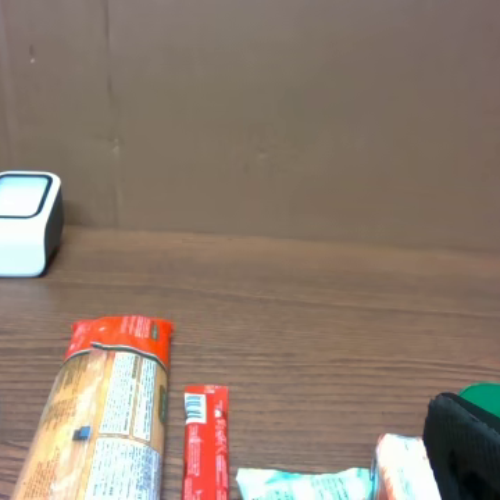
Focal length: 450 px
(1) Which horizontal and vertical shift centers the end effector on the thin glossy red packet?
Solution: left by 0.7cm, down by 17.1cm
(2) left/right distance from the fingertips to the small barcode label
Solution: left by 1.3cm
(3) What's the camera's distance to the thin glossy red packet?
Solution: about 30.0cm
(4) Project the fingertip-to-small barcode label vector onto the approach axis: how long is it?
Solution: about 18.8cm
